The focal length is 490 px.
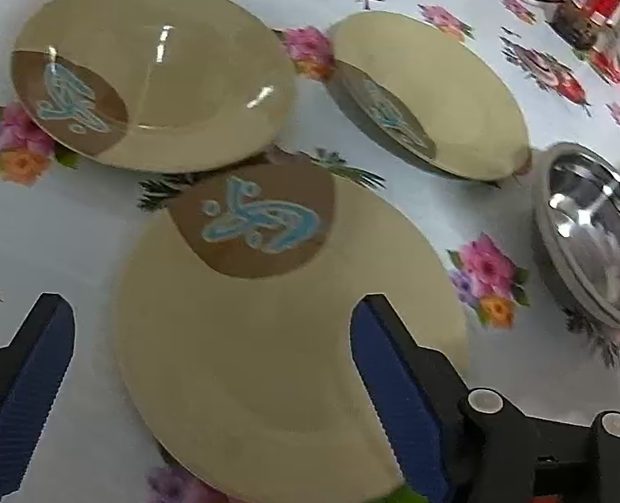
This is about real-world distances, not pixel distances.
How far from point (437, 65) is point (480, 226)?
0.128 meters

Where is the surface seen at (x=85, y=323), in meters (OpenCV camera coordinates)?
(-0.083, 0.030, 0.172)

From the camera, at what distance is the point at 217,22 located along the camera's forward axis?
0.262 metres

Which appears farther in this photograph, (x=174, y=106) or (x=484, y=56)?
(x=484, y=56)

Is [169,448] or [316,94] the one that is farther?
[316,94]

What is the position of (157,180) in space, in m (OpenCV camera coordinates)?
(-0.069, -0.032, 0.214)

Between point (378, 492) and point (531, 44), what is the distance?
0.459 m

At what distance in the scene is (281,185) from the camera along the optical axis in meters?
0.222

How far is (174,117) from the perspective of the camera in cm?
22.5

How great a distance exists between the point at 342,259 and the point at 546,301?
13.6 cm

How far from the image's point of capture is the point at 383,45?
0.311 metres

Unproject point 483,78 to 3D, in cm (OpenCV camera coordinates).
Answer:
(13.3, -12.1, 33.4)

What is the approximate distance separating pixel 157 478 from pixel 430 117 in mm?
252

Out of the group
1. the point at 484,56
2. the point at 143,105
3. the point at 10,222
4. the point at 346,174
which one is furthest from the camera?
the point at 484,56

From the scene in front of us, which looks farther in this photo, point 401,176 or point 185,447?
point 401,176

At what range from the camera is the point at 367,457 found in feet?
0.593

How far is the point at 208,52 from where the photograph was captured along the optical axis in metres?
0.254

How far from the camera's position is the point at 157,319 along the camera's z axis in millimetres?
175

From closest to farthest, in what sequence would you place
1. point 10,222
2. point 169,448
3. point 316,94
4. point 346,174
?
1. point 169,448
2. point 10,222
3. point 346,174
4. point 316,94

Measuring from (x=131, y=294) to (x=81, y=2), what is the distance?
0.579ft

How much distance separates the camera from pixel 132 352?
16.4 centimetres

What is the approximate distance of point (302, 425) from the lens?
182 millimetres
